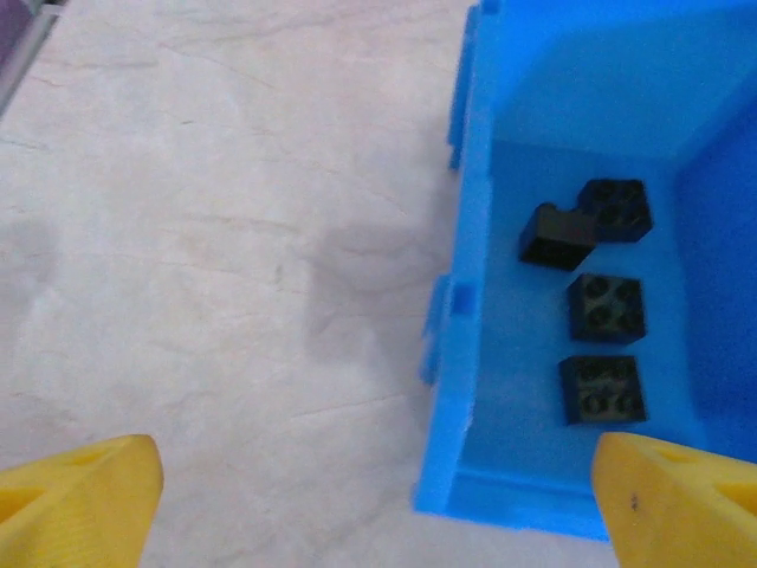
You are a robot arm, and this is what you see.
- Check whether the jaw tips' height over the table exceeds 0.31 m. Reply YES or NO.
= NO
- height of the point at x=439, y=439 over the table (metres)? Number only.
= 0.095
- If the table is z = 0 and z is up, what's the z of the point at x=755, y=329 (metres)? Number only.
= 0.028
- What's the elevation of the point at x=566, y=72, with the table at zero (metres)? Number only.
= 0.050
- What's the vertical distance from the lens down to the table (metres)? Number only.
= 0.250
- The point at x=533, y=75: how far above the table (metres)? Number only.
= 0.048
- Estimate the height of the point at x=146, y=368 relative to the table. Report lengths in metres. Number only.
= 0.000
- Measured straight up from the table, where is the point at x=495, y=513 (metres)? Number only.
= 0.056
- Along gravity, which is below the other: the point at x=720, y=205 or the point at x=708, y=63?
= point at x=720, y=205
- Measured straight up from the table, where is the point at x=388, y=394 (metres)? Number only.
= 0.000
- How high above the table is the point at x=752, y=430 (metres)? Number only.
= 0.019
